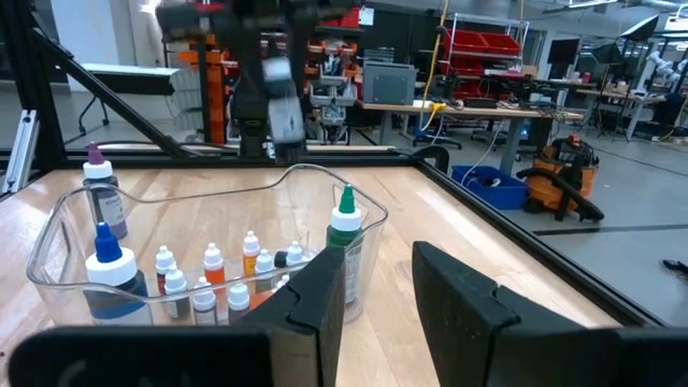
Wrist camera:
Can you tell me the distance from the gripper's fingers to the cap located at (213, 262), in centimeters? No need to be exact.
approx 27 centimeters
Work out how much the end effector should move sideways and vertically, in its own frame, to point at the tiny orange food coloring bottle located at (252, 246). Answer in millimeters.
Go 110 millimeters left and 125 millimeters down.
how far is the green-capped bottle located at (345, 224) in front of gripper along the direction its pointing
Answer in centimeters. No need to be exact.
19 centimeters in the pointing direction.
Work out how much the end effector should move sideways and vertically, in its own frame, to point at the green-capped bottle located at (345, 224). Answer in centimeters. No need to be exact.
Move 1 centimeter left and 8 centimeters down.
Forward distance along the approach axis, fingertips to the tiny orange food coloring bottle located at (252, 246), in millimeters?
Looks like 230 millimeters.
